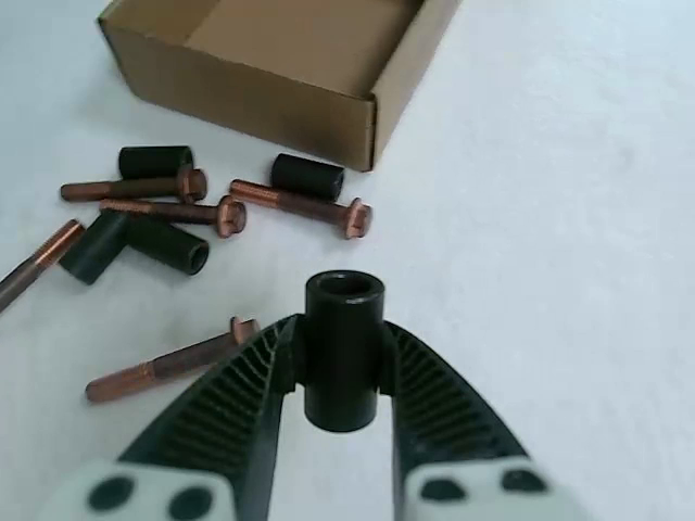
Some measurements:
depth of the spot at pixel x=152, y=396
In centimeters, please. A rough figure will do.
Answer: about 21 cm
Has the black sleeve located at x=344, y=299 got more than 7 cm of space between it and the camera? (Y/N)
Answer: Y
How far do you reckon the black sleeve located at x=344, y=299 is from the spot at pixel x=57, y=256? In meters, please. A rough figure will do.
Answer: about 0.18 m
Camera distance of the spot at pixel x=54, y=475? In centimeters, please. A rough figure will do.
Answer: about 20 cm
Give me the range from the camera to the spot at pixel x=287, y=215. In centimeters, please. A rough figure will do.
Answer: about 25 cm
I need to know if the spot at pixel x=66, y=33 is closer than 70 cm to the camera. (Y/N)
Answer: Y
